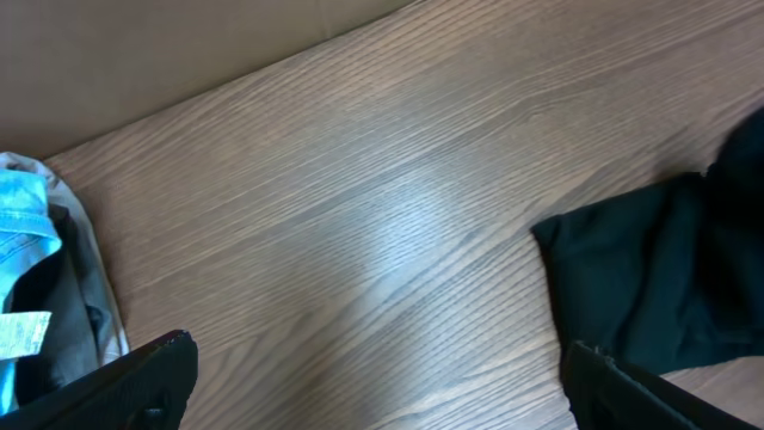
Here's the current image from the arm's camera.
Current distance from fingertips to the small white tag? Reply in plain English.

26.3 cm, roughly.

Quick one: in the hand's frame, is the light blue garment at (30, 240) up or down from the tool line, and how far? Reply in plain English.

It's 5.8 cm down.

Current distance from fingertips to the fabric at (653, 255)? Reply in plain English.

37.8 cm, roughly.

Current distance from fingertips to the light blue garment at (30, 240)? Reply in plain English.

29.0 cm, roughly.

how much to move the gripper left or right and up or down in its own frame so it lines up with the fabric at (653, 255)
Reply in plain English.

Go 26.0 cm right and 12.4 cm down.

